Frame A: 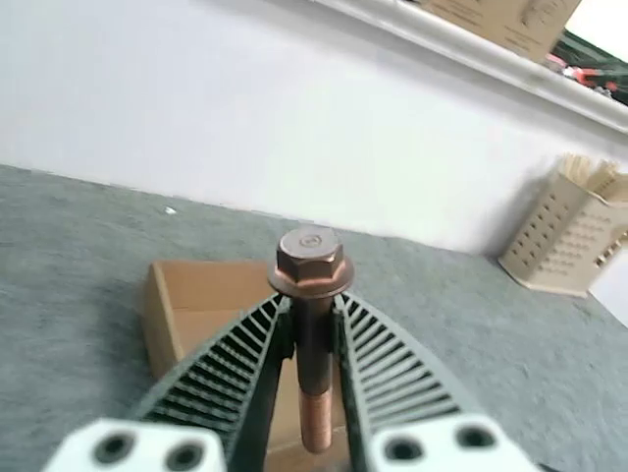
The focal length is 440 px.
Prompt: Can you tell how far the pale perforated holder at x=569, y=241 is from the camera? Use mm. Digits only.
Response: 610

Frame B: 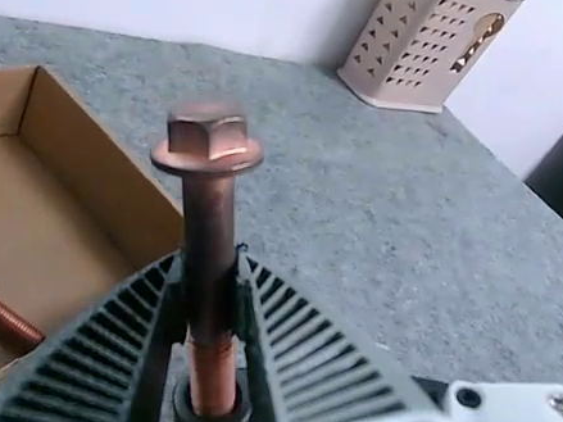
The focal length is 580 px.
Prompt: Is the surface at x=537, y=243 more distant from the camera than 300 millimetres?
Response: yep

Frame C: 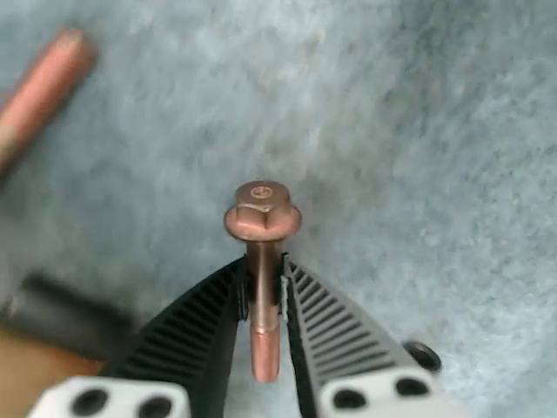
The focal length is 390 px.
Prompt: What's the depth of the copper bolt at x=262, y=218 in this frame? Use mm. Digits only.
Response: 104

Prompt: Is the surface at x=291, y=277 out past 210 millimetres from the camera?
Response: nope

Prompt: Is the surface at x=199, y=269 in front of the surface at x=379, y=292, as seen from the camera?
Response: yep

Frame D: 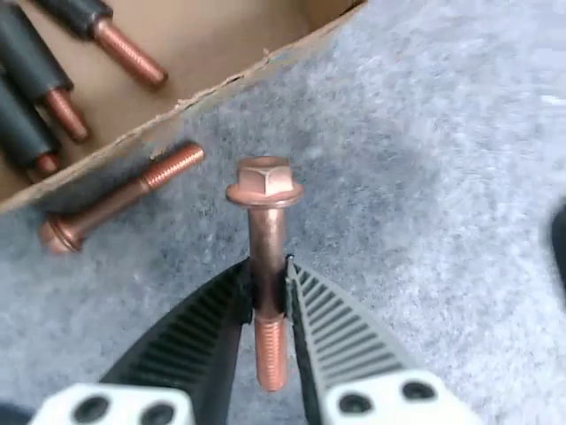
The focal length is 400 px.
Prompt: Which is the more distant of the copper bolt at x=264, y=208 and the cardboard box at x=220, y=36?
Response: cardboard box

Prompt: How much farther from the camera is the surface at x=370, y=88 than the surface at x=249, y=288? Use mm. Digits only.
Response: 76

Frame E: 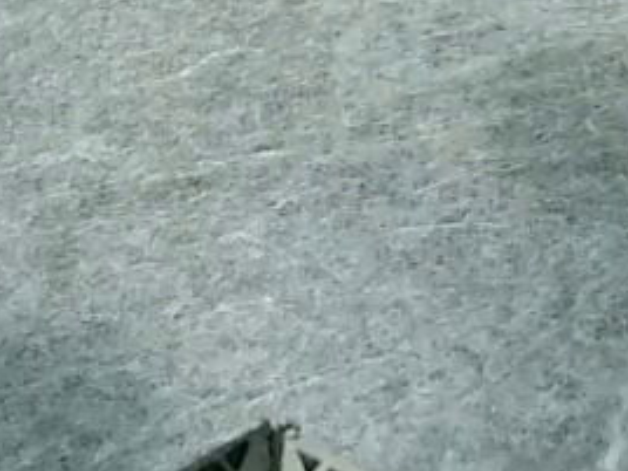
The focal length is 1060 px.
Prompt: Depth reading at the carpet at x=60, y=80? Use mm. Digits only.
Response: 222

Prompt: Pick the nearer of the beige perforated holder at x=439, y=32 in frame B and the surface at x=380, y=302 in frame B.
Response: surface at x=380, y=302 in frame B

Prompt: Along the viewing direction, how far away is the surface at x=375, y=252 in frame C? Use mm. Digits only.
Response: 147

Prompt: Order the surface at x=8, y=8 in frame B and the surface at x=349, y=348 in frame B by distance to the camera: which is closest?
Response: surface at x=349, y=348 in frame B

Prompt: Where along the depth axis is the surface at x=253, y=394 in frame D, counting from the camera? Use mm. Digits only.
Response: 201

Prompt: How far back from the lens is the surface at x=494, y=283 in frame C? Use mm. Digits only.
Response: 173

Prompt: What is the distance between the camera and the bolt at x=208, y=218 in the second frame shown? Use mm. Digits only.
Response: 114

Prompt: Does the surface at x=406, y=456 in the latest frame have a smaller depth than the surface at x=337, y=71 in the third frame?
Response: nope

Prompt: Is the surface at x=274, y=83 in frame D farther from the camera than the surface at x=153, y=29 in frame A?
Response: nope

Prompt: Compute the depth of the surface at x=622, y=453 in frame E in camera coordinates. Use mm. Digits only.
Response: 184

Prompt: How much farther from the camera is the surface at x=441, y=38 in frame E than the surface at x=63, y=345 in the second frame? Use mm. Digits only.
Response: 123

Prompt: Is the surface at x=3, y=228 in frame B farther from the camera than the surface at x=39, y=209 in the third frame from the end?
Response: yep

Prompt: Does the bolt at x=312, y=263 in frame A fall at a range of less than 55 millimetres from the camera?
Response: nope

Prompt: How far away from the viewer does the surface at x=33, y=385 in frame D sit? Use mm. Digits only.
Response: 182

